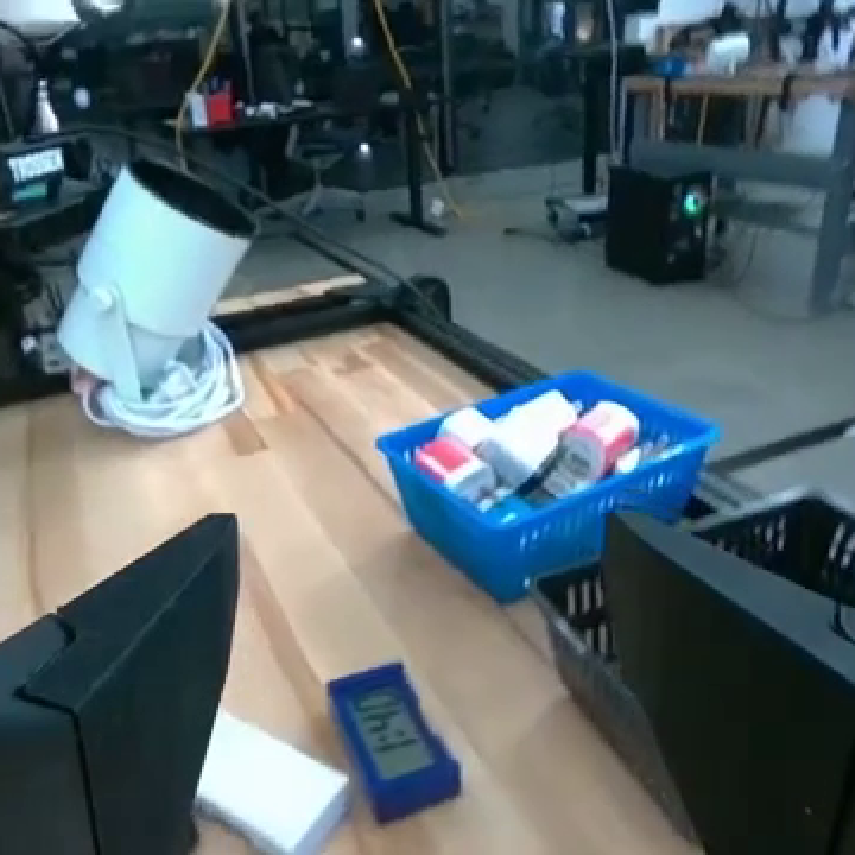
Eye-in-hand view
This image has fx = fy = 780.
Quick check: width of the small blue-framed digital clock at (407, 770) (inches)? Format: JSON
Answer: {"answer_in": 1.3}
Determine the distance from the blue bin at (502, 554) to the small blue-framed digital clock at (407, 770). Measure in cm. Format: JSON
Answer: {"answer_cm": 11.0}
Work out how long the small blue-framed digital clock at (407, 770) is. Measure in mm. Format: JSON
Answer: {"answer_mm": 62}
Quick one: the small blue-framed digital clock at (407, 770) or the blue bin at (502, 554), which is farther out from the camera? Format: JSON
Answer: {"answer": "blue bin"}
